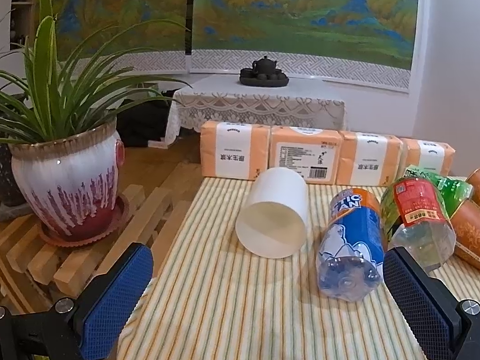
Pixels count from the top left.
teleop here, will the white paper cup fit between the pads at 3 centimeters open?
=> no
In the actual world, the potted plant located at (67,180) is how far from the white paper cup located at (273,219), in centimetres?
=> 23.0
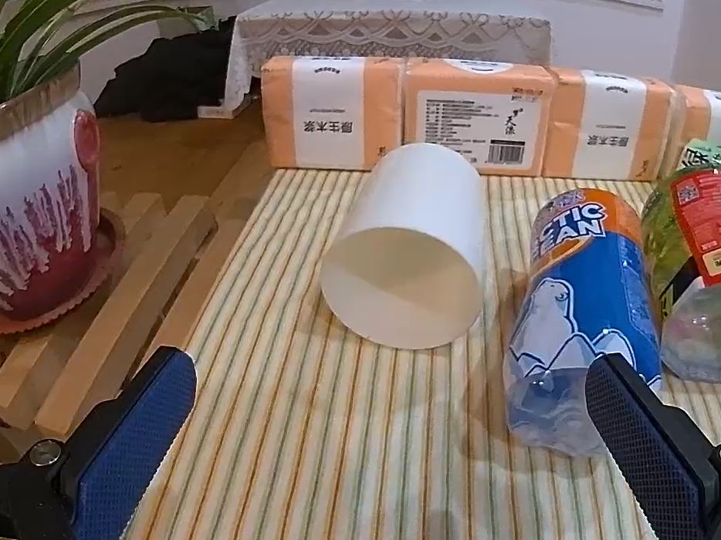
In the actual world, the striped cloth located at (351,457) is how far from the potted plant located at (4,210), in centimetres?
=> 22.1
